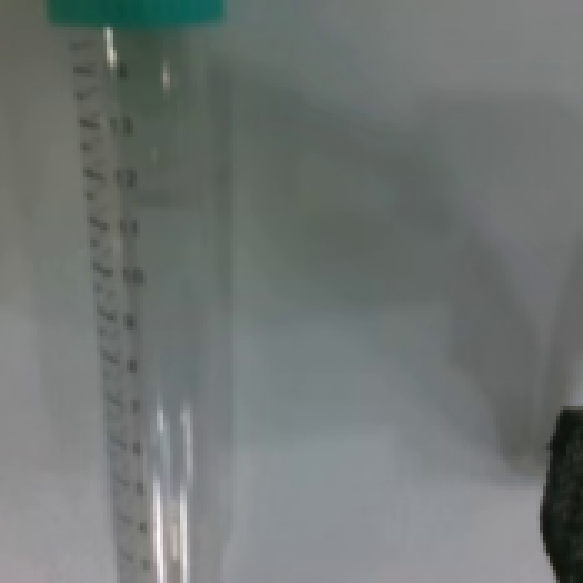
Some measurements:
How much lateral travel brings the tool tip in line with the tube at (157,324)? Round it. left: 1 cm
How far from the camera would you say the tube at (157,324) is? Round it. approx. 12 cm
